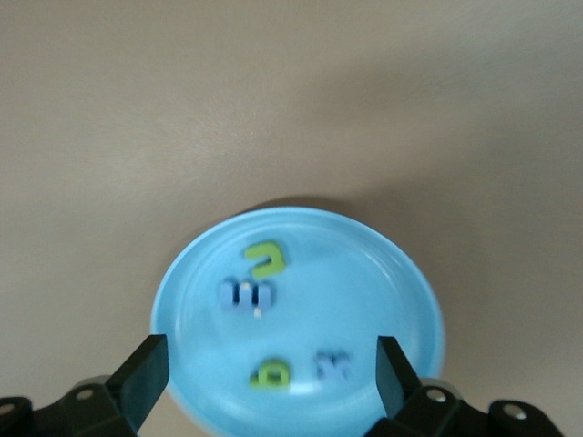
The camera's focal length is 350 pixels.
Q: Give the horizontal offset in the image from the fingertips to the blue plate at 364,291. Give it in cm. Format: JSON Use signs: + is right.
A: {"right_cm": 6.0}
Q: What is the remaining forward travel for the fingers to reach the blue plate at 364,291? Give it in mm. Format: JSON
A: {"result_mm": 87}
